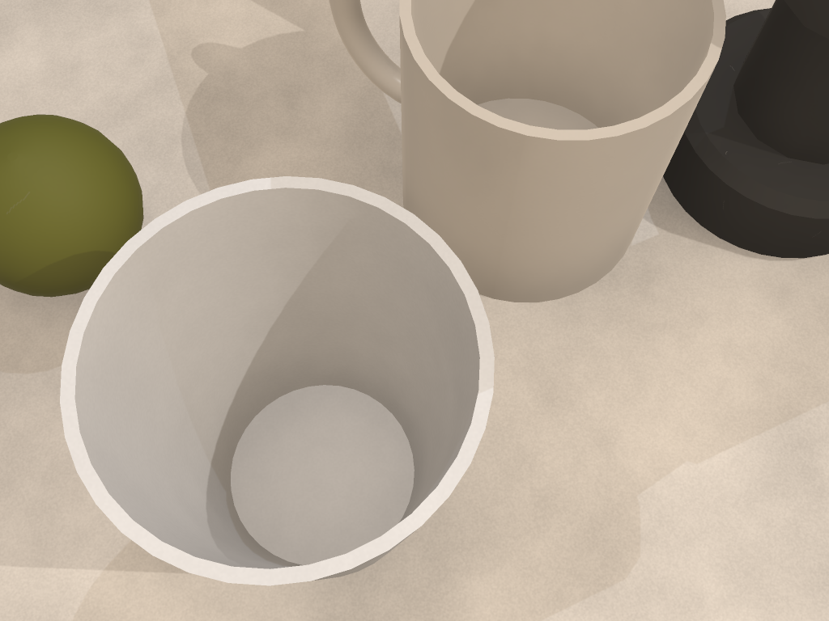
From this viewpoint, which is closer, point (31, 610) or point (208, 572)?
point (208, 572)

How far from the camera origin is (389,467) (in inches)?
10.78

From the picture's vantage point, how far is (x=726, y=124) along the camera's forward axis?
0.942 feet

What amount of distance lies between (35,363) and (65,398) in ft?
0.404

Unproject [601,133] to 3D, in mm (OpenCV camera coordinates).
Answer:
(45, -42, 214)

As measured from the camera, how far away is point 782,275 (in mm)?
305

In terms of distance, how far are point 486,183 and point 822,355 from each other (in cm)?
13.5

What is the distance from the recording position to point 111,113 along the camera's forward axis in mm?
330

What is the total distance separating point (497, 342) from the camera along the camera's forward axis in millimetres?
295

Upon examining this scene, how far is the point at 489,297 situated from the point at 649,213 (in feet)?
0.215

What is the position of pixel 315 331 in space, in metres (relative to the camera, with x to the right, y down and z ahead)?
(-0.028, 0.006, 0.255)

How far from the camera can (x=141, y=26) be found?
347 millimetres

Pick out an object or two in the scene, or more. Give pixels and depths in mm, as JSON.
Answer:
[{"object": "ball", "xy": [61, 204], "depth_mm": 257}]

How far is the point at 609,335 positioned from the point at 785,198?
6.9 cm

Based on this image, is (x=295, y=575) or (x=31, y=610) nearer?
(x=295, y=575)

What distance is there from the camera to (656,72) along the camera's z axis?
10.79 inches

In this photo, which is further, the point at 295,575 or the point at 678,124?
the point at 678,124

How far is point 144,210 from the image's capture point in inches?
12.36
